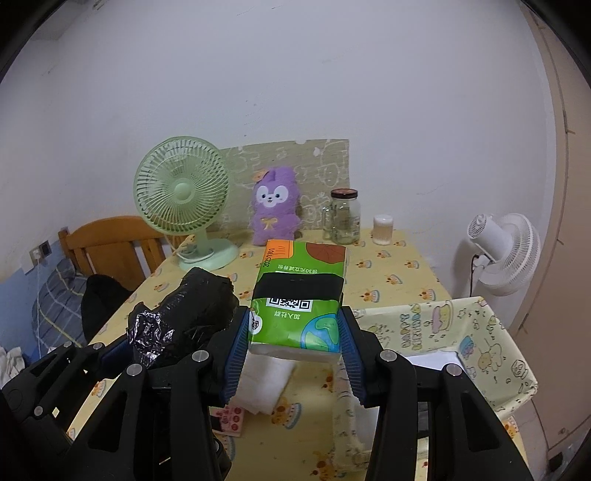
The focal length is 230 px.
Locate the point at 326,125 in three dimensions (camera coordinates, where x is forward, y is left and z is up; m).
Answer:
(0.566, -0.093, 0.366)

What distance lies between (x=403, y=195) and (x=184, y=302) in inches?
27.17

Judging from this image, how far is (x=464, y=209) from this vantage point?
0.624 metres

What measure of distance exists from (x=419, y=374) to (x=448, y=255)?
32.74 inches

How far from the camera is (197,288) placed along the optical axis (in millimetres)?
122

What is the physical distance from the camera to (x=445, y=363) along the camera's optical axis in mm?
229

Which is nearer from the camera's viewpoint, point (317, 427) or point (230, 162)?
point (317, 427)

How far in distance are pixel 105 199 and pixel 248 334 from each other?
1.008m

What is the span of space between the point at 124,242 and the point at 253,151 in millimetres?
650

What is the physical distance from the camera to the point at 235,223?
0.723m

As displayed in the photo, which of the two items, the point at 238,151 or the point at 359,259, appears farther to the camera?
the point at 238,151

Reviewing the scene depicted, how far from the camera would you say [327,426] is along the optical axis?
7.74 inches

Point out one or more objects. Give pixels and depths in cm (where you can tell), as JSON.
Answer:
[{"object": "yellow cartoon-print fabric box", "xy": [477, 333], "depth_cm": 20.0}, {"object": "white standing fan", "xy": [506, 252]}, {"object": "yellow cake-print tablecloth", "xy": [399, 281], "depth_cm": 42.5}, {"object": "small white canister", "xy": [383, 229], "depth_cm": 56.3}]

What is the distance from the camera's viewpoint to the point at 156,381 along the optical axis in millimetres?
63

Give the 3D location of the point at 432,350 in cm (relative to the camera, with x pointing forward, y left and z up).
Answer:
(24.0, -18.2, -12.5)

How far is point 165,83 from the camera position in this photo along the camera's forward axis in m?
0.502

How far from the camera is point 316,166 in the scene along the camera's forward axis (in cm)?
62.4

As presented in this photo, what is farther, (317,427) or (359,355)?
(317,427)
